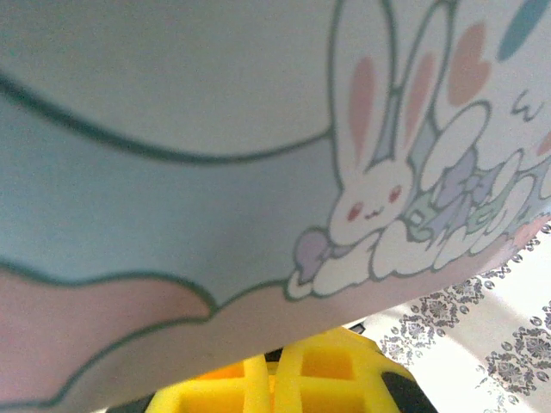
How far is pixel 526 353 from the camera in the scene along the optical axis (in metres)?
0.512

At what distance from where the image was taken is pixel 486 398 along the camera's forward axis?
0.537 m

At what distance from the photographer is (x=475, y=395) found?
0.548m

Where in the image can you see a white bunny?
[378,185]

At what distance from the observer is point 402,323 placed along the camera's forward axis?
2.050 feet

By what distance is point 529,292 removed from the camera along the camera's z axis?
0.515m

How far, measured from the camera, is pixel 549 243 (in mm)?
503

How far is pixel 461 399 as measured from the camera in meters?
0.558

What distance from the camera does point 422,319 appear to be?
1.985 feet
